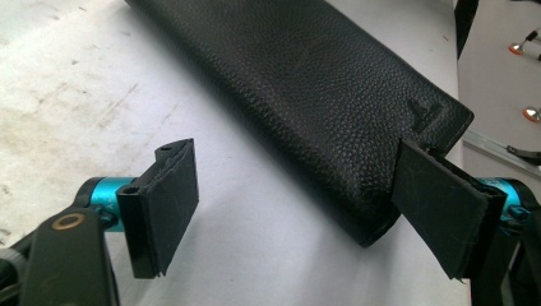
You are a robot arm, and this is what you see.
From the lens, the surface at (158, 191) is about 6.8 centimetres away.
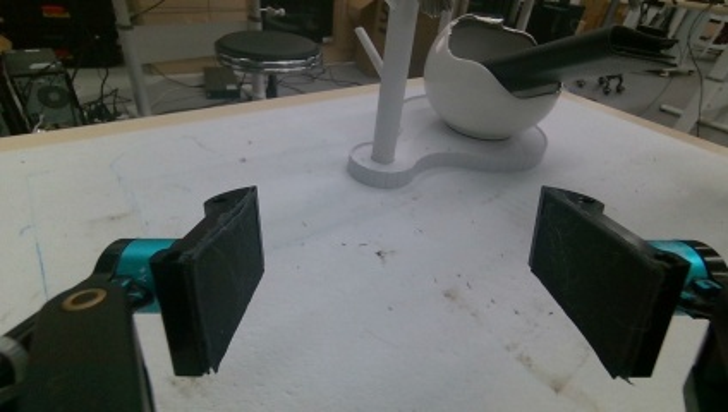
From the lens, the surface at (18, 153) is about 29.4 centimetres away.
